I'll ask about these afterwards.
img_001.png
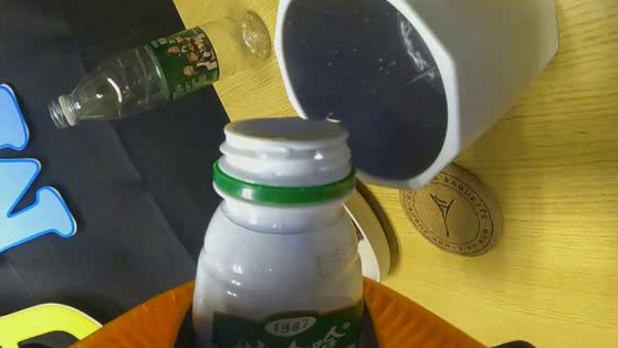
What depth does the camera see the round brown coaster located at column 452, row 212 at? 9.5 inches.
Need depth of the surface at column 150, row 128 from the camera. 24.3 inches.
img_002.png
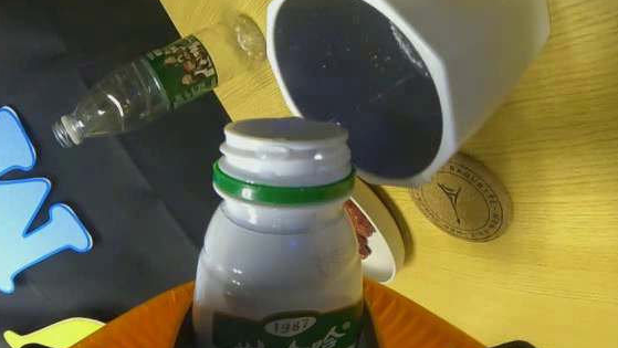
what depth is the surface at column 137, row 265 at 23.9 inches.
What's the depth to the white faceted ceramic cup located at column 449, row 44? 2.8 inches.
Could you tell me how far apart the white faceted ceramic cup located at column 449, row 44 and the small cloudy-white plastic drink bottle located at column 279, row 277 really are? 3.2 inches.
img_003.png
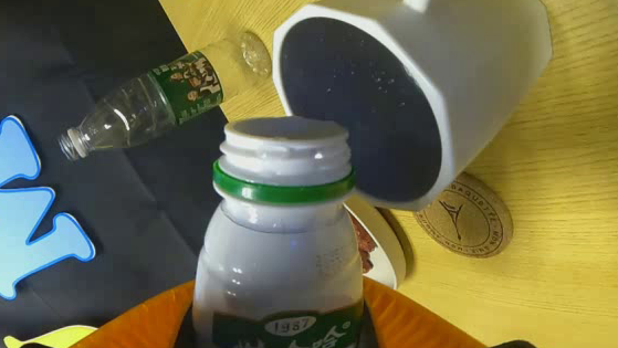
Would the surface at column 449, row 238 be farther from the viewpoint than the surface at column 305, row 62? Yes.
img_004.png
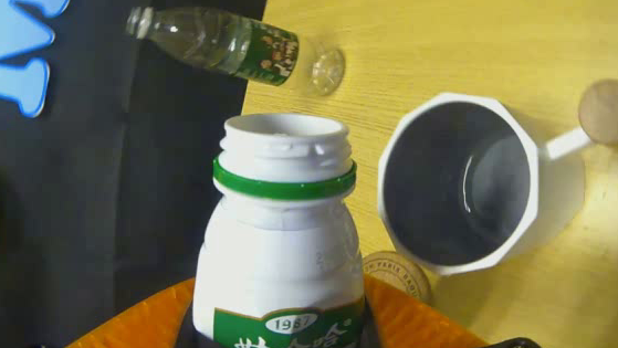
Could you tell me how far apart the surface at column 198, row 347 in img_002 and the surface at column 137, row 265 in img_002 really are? 23.1 inches.
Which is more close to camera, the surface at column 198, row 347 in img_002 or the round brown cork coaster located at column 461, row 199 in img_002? The surface at column 198, row 347 in img_002.
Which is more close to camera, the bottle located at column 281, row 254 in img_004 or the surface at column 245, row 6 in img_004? The bottle located at column 281, row 254 in img_004.
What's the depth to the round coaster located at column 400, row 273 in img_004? 9.9 inches.
